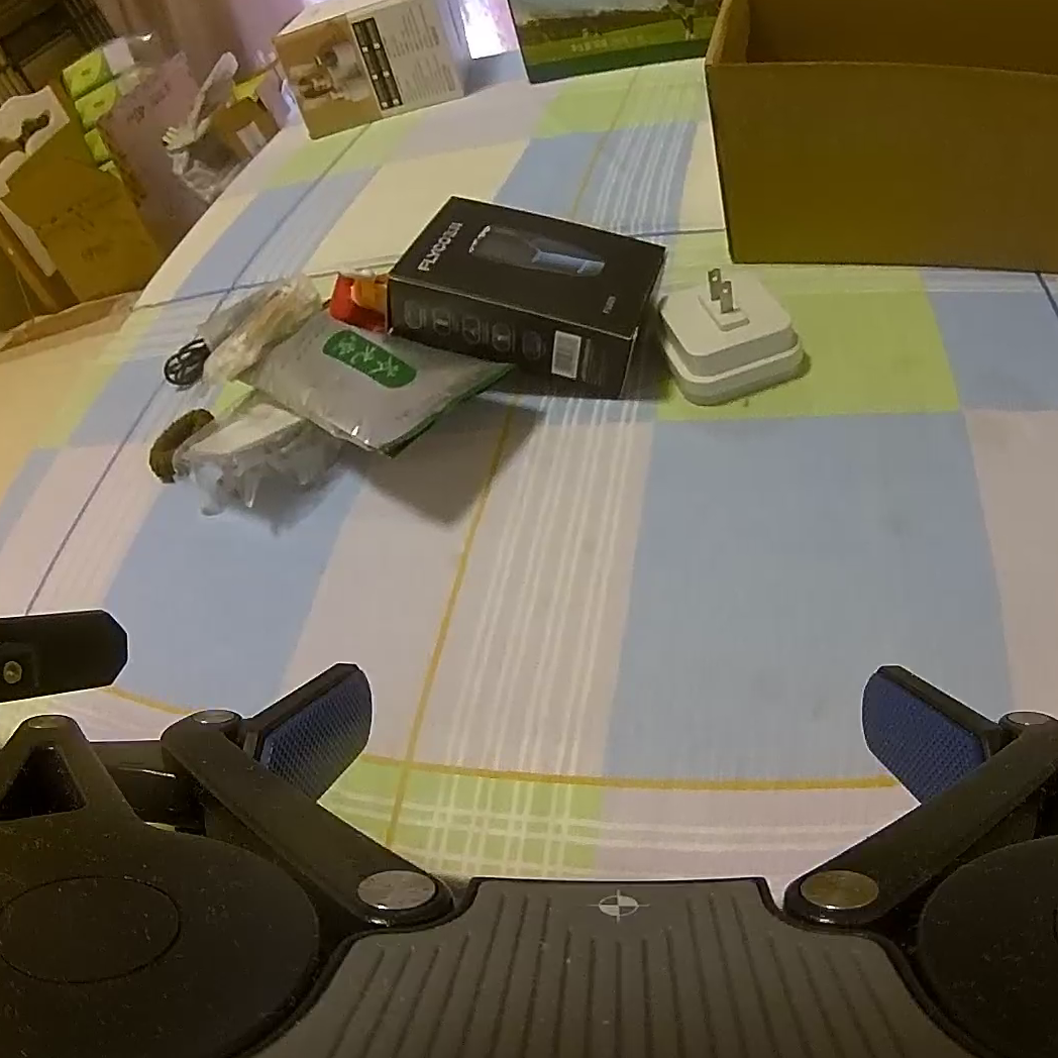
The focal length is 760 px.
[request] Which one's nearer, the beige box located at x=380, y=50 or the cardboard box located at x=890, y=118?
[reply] the cardboard box
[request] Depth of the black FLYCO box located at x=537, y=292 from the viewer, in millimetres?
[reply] 351 mm
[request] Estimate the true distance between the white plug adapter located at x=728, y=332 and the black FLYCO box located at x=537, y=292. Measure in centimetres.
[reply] 9.2 cm
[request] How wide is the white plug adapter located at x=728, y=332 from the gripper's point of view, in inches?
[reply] 2.5 in
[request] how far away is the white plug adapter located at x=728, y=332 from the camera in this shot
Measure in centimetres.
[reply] 35.1 cm
